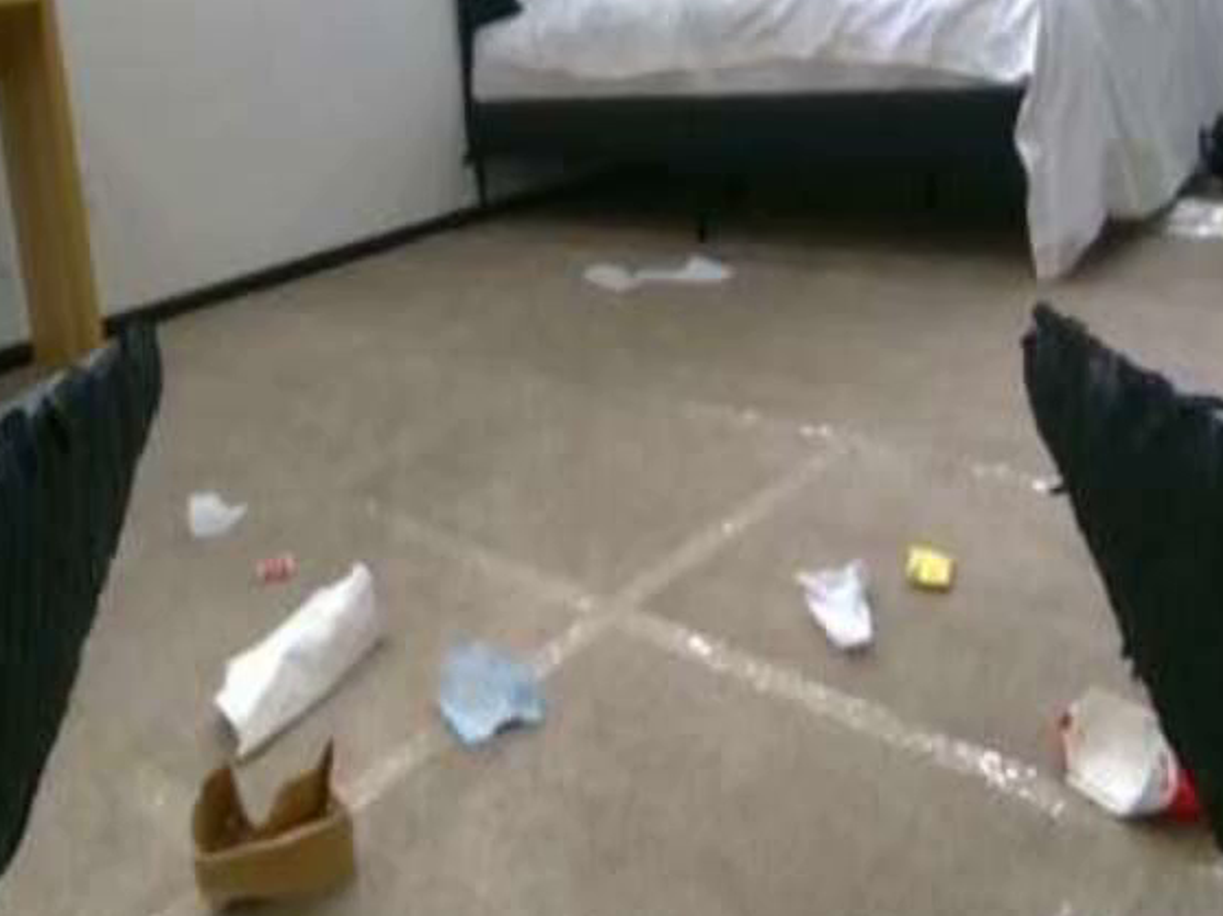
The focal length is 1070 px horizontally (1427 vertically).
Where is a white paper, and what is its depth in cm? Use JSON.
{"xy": [303, 658], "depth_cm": 122.6}
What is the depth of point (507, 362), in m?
2.29
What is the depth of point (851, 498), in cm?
152.1
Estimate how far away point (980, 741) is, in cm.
101.9
